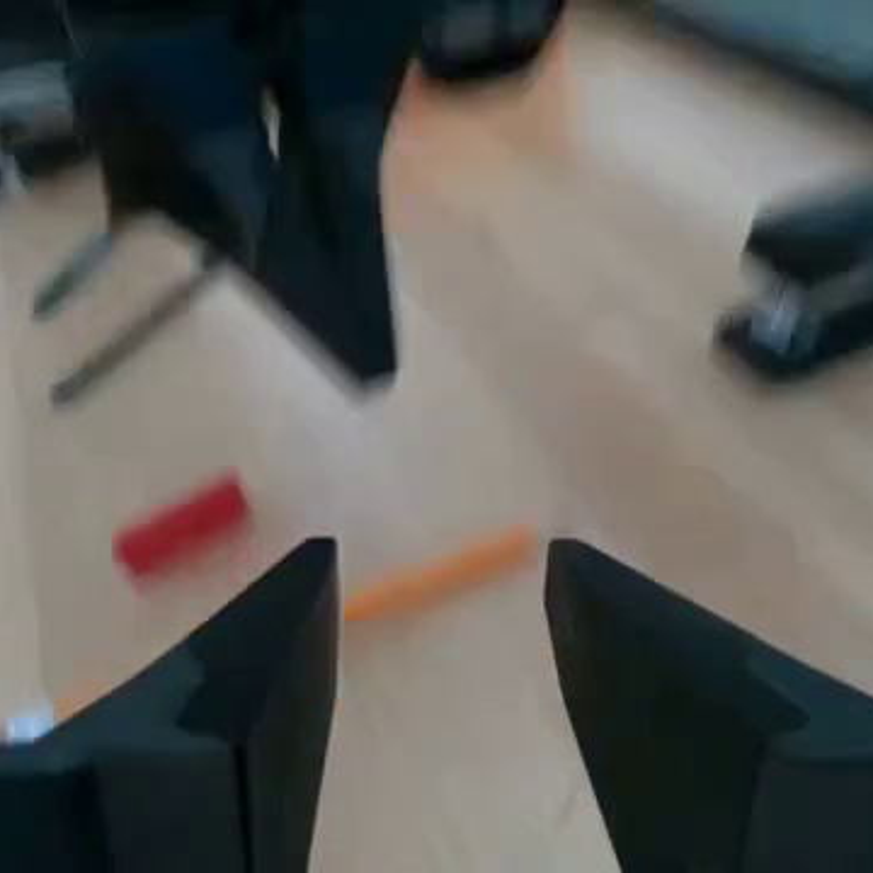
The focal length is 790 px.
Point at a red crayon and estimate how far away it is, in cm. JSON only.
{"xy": [207, 512], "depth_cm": 28.1}
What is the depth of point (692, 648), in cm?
7.2
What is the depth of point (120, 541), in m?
0.274
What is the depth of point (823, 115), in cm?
41.0
